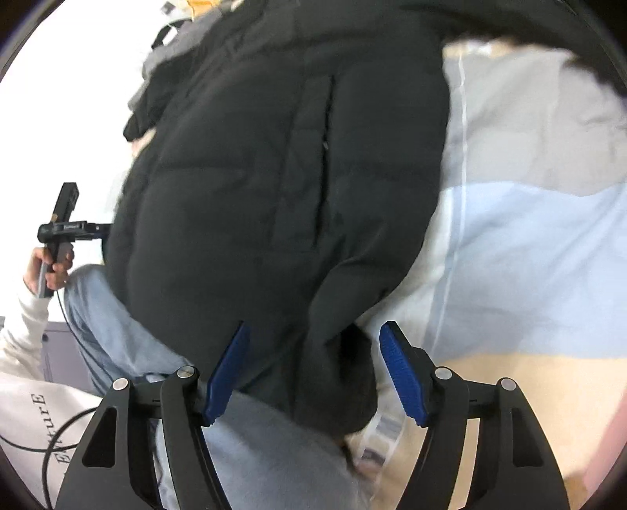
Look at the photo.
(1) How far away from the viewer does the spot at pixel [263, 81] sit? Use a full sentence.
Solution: From where the picture was taken, the spot at pixel [263, 81] is about 15.3 cm away.
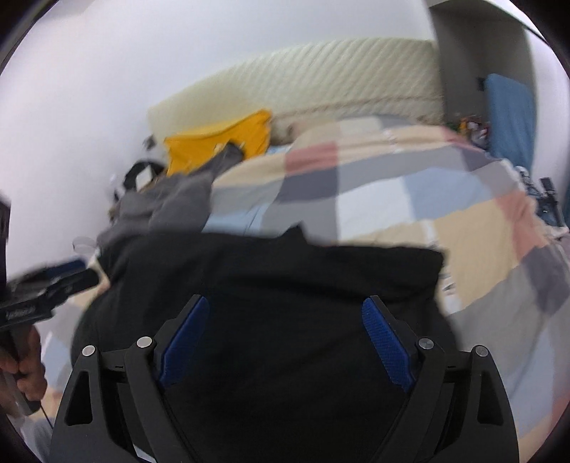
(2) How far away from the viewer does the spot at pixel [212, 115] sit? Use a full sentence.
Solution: From where the picture was taken, the spot at pixel [212, 115] is about 102.4 cm away.
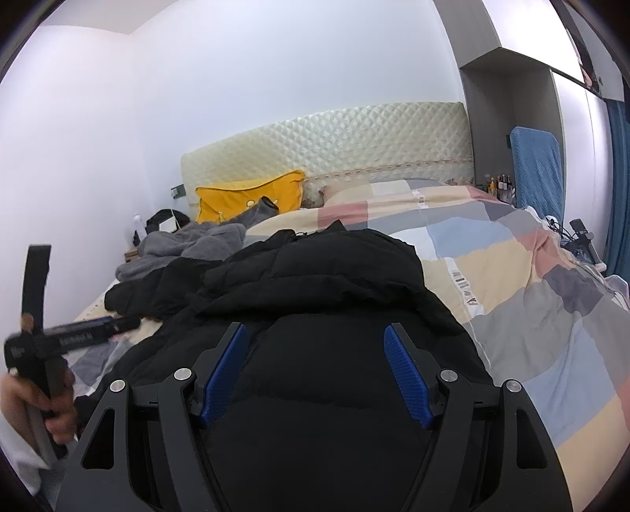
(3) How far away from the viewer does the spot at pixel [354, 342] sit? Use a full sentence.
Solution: From where the picture was taken, the spot at pixel [354, 342] is about 26.6 cm away.
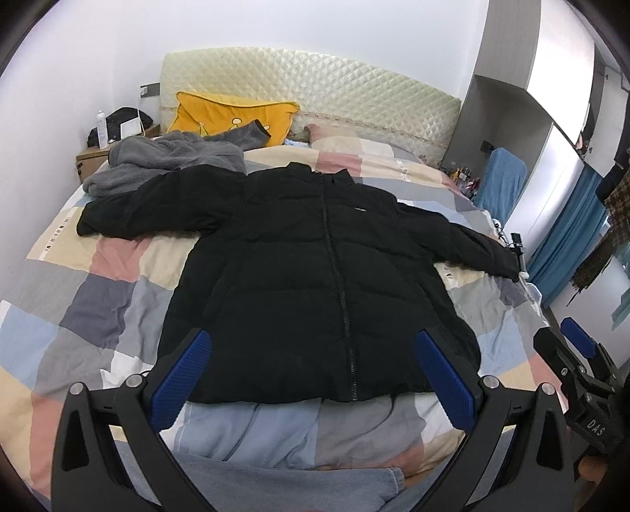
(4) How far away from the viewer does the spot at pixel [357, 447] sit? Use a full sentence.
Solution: From where the picture was taken, the spot at pixel [357, 447] is about 24.3 cm away.
